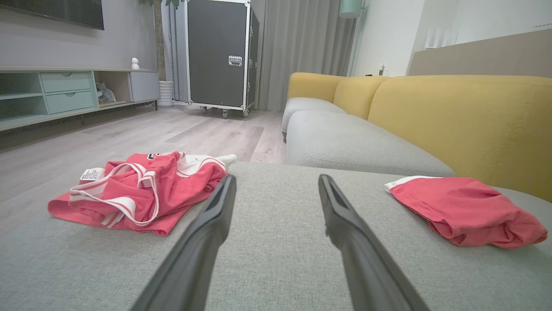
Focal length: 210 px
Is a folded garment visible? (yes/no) Yes
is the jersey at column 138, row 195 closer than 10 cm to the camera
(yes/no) No
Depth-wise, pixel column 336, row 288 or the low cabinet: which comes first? Pixel column 336, row 288 is nearer.
